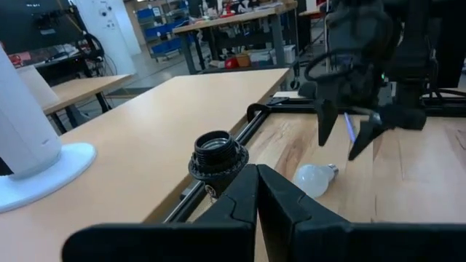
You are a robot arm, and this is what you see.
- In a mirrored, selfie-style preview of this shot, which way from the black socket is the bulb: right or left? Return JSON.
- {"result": "left"}
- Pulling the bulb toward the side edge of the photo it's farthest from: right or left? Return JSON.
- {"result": "left"}
